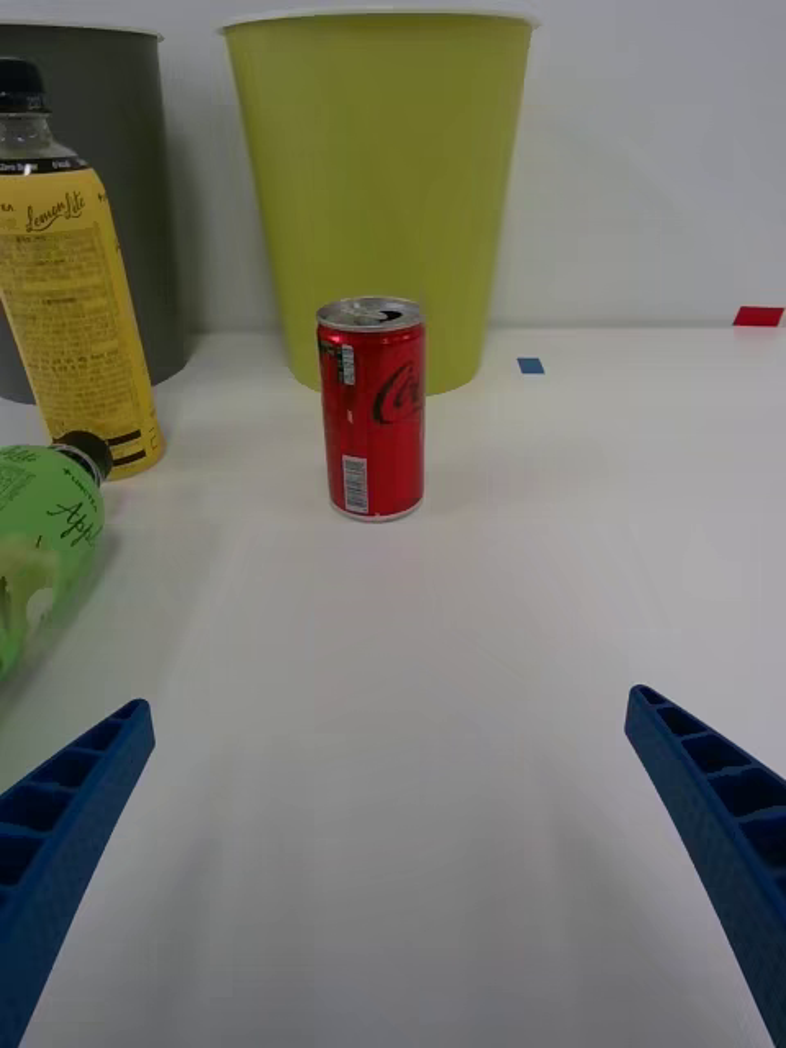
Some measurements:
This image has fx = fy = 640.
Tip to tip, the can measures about 111 millimetres.
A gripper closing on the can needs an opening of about 49 millimetres.
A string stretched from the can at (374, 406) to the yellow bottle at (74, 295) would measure 168 millimetres.
